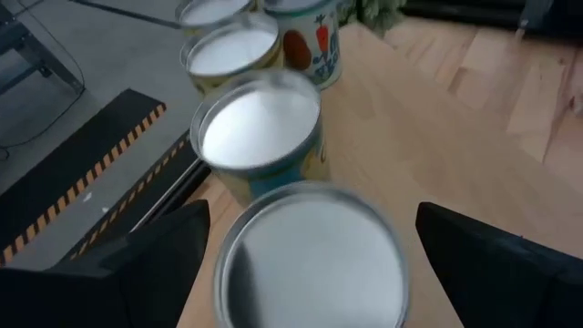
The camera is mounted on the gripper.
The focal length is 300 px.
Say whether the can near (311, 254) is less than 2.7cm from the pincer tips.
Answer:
Yes.
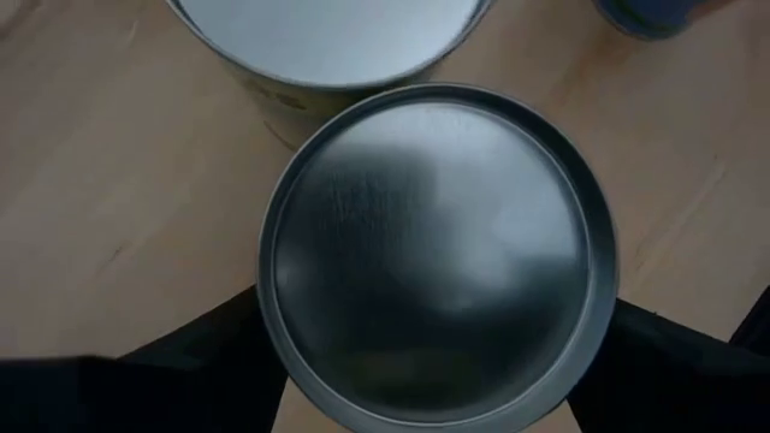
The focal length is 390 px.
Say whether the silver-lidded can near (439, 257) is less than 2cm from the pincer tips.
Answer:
No.
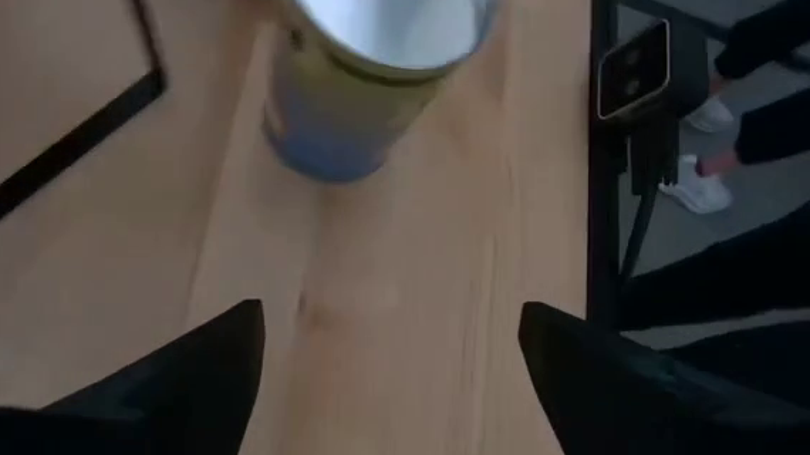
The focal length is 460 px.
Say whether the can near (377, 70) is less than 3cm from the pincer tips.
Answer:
No.
